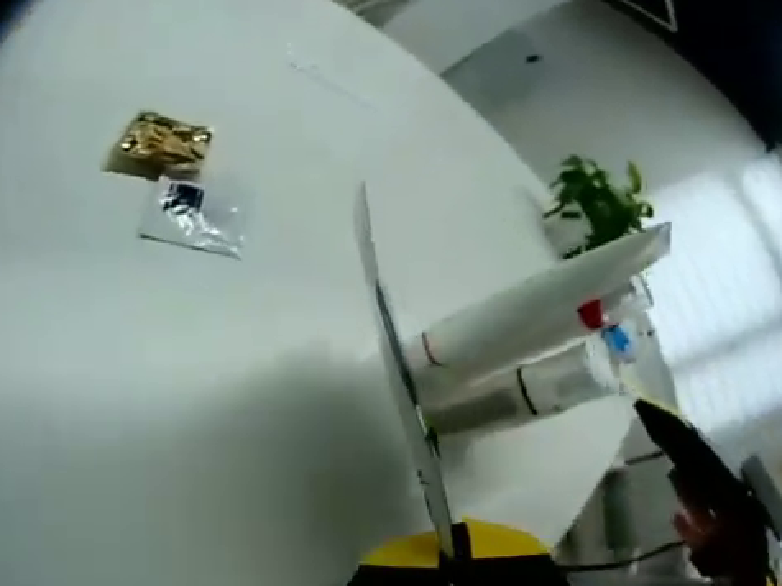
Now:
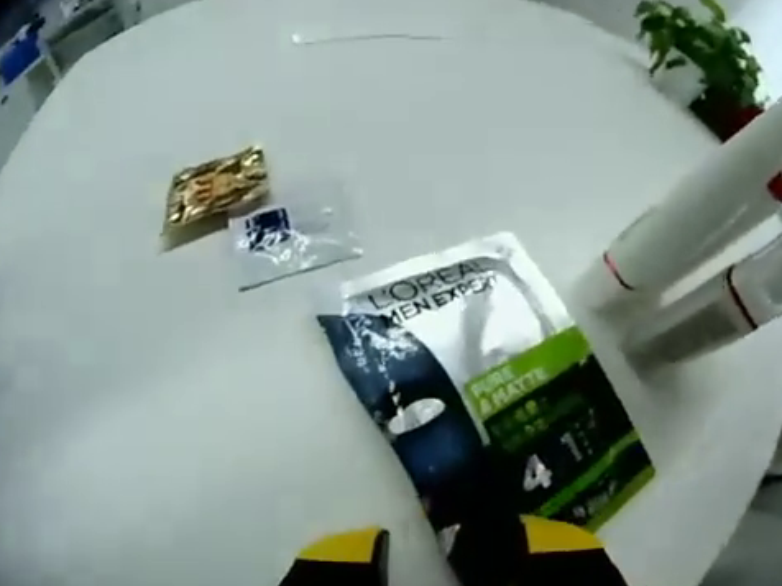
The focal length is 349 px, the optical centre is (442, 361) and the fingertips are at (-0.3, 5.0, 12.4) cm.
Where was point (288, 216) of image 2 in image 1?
[203, 199]
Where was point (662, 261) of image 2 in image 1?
[471, 348]
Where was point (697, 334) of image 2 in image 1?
[485, 411]
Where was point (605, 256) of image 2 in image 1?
[423, 335]
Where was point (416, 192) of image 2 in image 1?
[302, 231]
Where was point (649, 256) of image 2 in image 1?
[461, 341]
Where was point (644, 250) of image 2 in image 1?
[458, 335]
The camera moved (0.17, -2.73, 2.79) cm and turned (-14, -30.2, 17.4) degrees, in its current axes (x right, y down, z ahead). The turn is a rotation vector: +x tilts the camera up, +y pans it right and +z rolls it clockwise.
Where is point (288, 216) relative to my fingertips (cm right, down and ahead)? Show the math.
Same point in image 1: (203, 199)
Lens distortion: too large to triangulate
Depth ≈ 15.8 cm
Right of the camera ≈ -8.0 cm
Down from the camera ≈ -7.6 cm
From the fingertips = (right, down, depth) - fingertips = (-8.0, -7.6, 15.8) - (-0.3, 5.0, 12.4) = (-7.7, -12.6, 3.4) cm
Would the fingertips close on that exact spot? no
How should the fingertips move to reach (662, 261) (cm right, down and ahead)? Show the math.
Same point in image 1: (471, 348)
Lens distortion: too large to triangulate
Depth ≈ 13.4 cm
Right of the camera ≈ 10.3 cm
Down from the camera ≈ -4.7 cm
From the fingertips = (right, down, depth) - fingertips = (10.3, -4.7, 13.4) - (-0.3, 5.0, 12.4) = (10.6, -9.7, 1.0) cm
Would the fingertips close on that exact spot? no
